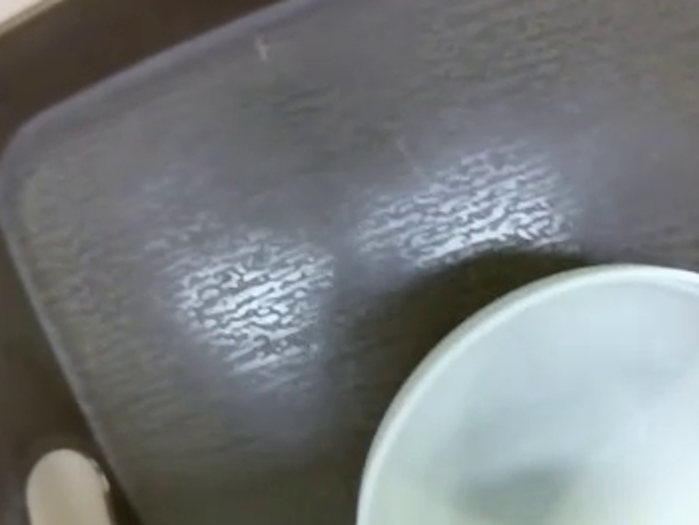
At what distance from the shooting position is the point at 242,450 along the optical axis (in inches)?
7.40

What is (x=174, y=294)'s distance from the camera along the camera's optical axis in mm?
180

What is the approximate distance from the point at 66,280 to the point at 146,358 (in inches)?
1.14

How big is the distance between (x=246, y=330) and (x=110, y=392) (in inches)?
1.57

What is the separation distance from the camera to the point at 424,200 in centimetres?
18.7

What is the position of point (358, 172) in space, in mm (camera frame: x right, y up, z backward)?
(2, 23, -184)

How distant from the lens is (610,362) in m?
0.167

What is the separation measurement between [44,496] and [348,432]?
0.085 meters

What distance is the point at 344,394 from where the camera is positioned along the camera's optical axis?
0.620 ft

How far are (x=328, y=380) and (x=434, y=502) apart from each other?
44mm

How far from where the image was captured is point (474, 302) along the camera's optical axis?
19.0 centimetres

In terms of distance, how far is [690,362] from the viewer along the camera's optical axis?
0.161 metres

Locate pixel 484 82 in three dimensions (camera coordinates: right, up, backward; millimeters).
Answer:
(35, 48, -186)

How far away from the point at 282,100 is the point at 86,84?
4.9cm

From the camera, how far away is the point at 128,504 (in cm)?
18.6

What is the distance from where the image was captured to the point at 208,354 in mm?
184

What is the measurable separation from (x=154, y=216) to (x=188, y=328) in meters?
0.030

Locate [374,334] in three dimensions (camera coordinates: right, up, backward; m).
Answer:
(0.006, -0.019, -0.188)
